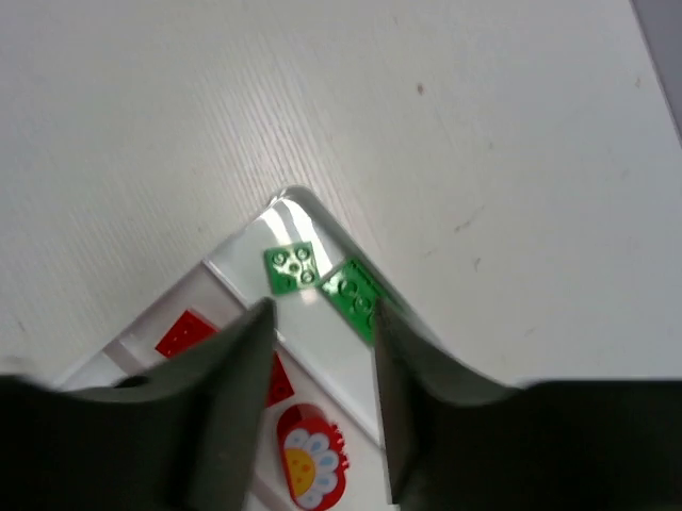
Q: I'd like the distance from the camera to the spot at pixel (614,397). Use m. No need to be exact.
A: 0.03 metres
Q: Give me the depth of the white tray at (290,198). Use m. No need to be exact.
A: 0.30 metres
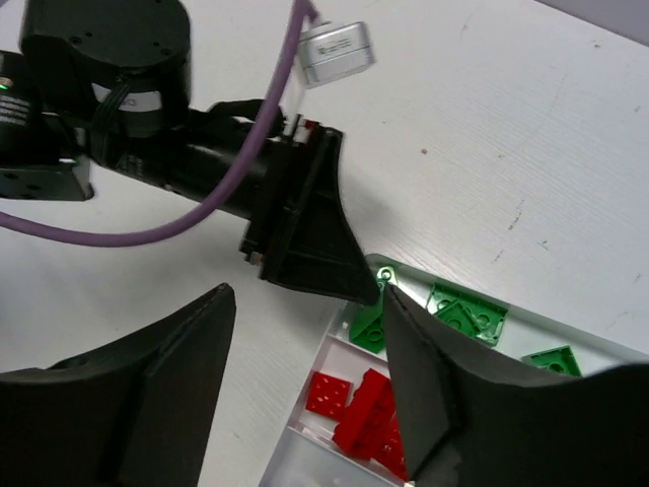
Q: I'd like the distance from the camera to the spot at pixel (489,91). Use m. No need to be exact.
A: 0.41 metres
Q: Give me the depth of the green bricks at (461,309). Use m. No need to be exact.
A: 0.33 metres
